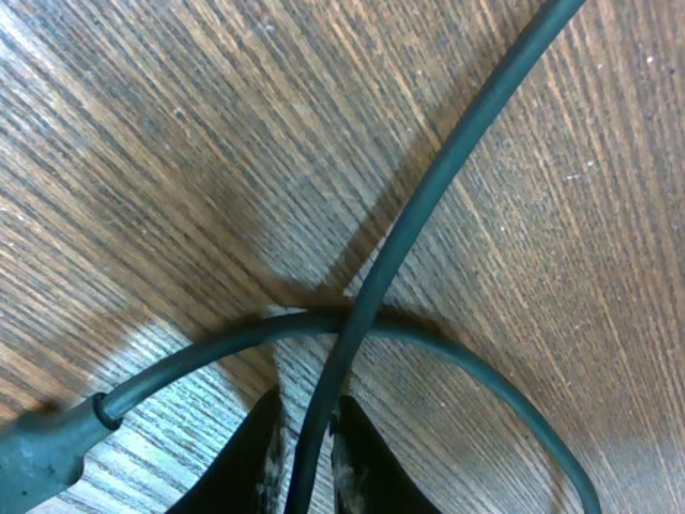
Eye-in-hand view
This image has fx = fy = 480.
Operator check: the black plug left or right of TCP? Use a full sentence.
To reach the black plug, the hand has to go left.
